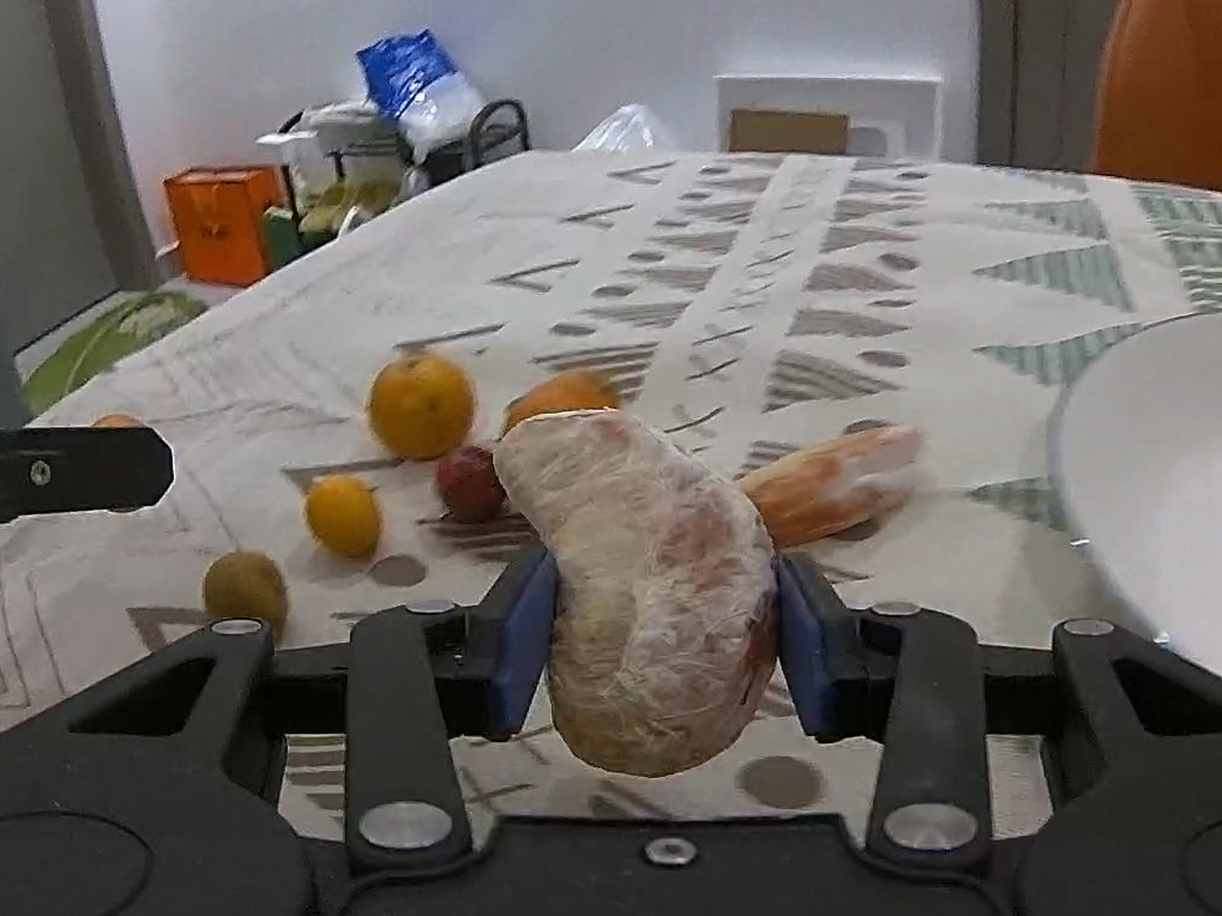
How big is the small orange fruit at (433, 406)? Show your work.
Actual size: about 3.9 cm
Endpoints: (367, 406), (475, 406)
Size in pixels = 475 - 367 = 108 px
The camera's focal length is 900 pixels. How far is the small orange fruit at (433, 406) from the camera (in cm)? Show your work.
Depth = focal length * actual size / size in pixels = 900 * 3.9 / 108 = 32.5 cm
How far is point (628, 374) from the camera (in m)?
0.341
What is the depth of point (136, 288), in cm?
251.7
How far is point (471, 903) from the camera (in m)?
0.049
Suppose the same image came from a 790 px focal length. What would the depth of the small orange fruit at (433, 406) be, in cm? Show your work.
Depth = focal length * actual size / size in pixels = 790 * 3.9 / 108 = 28.5 cm
